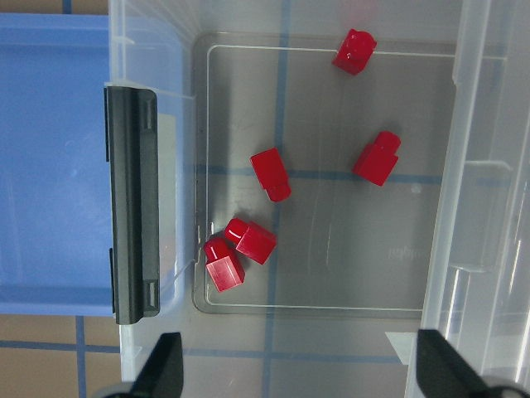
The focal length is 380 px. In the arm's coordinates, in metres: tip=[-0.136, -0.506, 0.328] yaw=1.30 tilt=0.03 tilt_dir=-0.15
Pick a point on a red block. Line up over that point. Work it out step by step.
Red block: pixel (254, 240)
Spot straight below the gripper: (277, 216)
Offset right in the image ~ -0.026 m
Offset up in the image ~ -0.023 m
Image right, in the arm's axes = (cos(yaw), sin(yaw)) = (cos(1.30), sin(1.30)) = (0.267, 0.964)
Image up, in the arm's axes = (-sin(yaw), cos(yaw)) = (-0.964, 0.267)
Move = offset right * image right + offset up * image up = -0.026 * (0.267, 0.964) + (-0.023) * (-0.964, 0.267) = (0.015, -0.031) m
Goal = tip + move = (-0.136, -0.506) + (0.015, -0.031) = (-0.121, -0.537) m
Distance to move = sqrt(0.015**2 + (-0.031)**2) = 0.034 m
Lined up before the move (within 0.02 m)? 0.034 >= 0.02, so no
